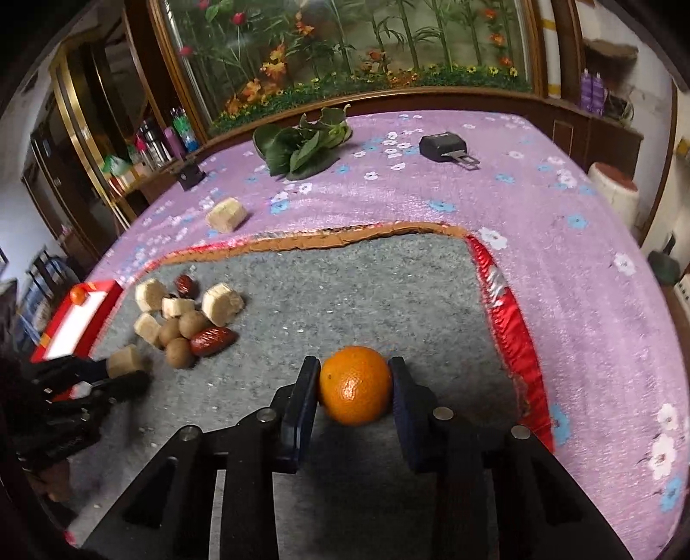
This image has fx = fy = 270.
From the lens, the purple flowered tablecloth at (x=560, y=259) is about 147 mm away.
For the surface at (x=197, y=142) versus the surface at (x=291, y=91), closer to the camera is the surface at (x=291, y=91).
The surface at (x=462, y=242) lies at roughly 158 mm from the camera.
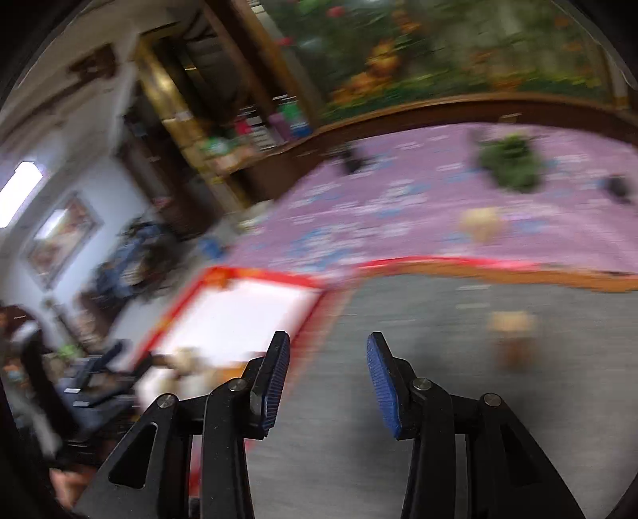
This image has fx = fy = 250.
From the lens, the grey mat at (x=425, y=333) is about 178 mm away.
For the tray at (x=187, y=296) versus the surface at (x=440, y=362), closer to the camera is the surface at (x=440, y=362).
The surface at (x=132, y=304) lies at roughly 3184 mm from the camera.
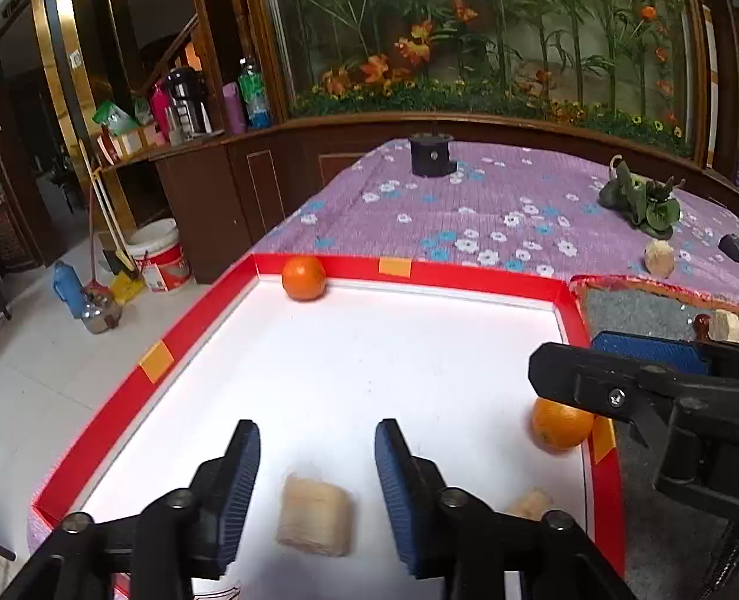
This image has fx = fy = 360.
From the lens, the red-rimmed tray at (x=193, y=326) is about 231 mm away.
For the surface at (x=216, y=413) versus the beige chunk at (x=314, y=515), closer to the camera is the beige chunk at (x=314, y=515).
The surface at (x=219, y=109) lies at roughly 1303 mm from the camera.
